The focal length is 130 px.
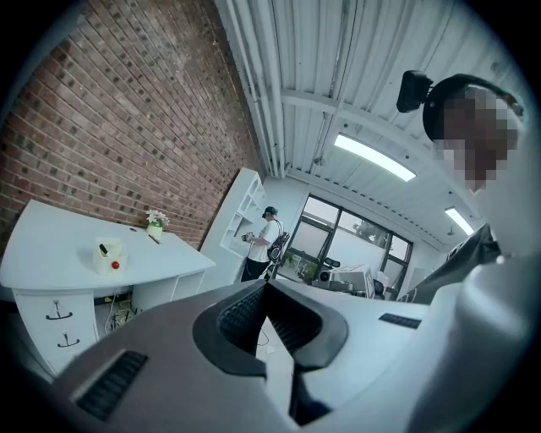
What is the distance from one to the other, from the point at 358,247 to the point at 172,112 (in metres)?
3.886

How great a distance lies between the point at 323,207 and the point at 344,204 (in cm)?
53.9

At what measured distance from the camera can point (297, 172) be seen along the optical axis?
2902mm

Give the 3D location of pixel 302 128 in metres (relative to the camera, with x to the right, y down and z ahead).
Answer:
(0.529, -1.414, 1.788)

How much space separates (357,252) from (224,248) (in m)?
2.984

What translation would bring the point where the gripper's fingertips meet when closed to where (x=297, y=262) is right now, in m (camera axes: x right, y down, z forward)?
(0.628, 1.024, 2.680)

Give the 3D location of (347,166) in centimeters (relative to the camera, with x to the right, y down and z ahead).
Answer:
(148.2, -93.7, 210.1)

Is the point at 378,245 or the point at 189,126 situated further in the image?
the point at 378,245

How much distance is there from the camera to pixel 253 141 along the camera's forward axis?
6.123ft

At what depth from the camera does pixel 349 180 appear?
8.016 feet

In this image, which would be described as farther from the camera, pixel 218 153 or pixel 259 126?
pixel 259 126

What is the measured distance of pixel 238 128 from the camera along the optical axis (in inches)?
55.89

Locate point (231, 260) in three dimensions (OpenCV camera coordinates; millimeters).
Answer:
(-477, 566, 1511)

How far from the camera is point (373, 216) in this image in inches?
106.87

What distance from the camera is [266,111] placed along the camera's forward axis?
1328 mm

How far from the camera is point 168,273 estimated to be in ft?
1.681

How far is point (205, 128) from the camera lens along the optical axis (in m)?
0.999

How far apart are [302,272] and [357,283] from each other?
2.906m

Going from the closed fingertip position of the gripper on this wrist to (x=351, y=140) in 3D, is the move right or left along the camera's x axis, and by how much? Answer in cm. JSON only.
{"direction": "right", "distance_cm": 96.1}

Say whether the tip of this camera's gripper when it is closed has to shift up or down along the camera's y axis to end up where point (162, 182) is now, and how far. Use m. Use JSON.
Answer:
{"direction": "up", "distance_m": 0.327}

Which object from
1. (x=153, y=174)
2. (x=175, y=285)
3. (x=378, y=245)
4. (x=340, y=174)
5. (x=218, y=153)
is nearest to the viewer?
(x=175, y=285)

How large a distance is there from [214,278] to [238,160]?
1666 mm

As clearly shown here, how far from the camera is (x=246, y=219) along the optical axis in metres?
2.195

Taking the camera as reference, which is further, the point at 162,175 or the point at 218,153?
the point at 218,153

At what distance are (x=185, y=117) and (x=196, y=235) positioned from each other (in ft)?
4.289

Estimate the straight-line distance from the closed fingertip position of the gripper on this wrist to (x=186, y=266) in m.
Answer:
0.818

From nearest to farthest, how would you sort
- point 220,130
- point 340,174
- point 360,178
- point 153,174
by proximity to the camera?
1. point 153,174
2. point 220,130
3. point 360,178
4. point 340,174
